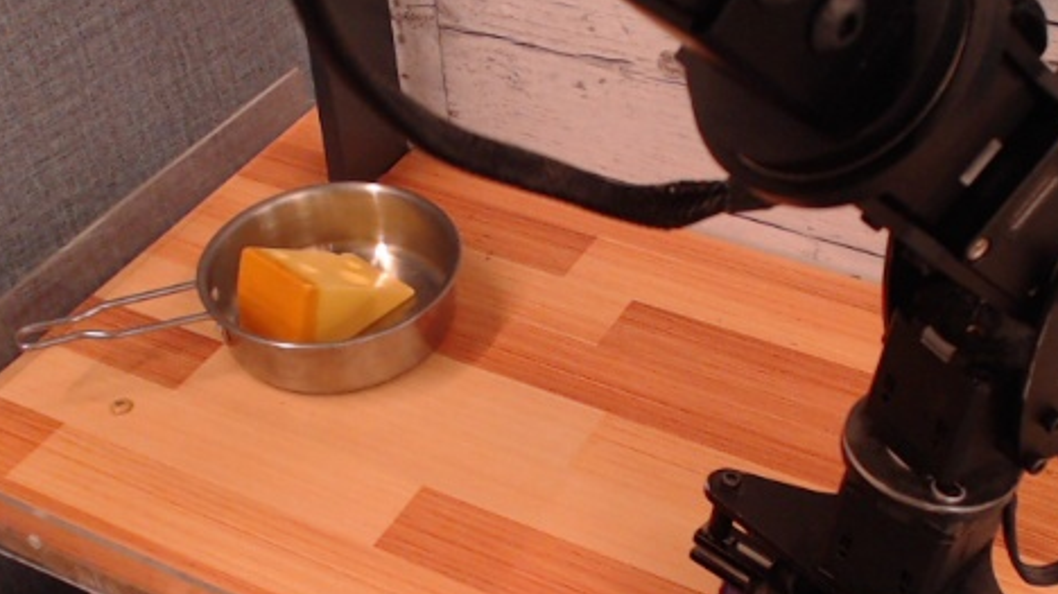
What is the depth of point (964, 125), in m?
0.194
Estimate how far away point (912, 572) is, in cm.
31.2
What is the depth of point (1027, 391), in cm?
26.6
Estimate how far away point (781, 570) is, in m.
0.350
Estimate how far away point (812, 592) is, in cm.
35.3
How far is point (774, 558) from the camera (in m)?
0.360
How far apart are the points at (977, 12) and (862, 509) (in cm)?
14.4
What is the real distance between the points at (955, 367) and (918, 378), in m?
0.011
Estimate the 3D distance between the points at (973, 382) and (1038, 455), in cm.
2.5
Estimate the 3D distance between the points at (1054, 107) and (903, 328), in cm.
6.6
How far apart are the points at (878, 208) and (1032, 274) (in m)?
0.042
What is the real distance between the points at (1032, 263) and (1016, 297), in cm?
1.9
